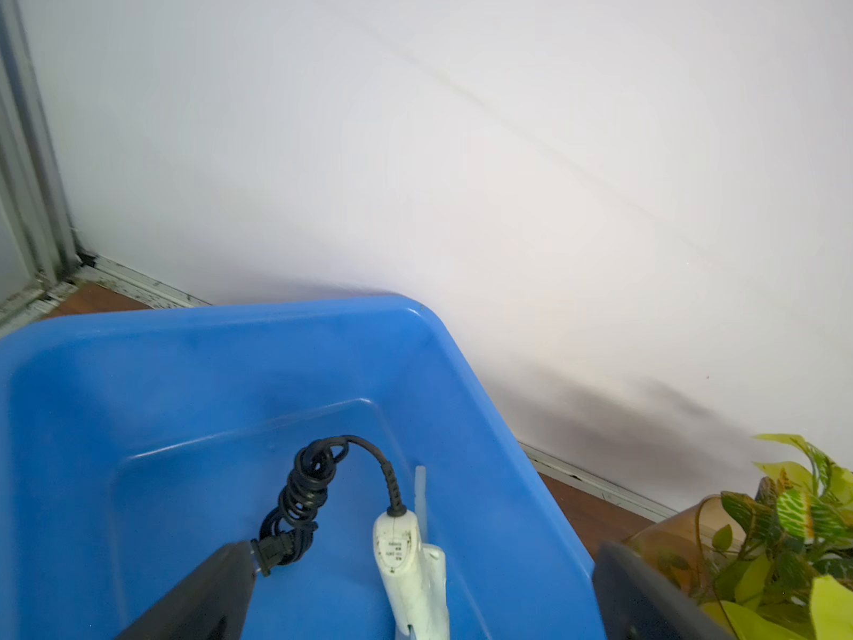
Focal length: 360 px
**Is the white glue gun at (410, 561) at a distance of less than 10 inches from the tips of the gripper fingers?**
Yes.

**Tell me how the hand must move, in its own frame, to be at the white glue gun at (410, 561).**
0.2 inches to the left, then 5.6 inches down, then 3.7 inches forward.

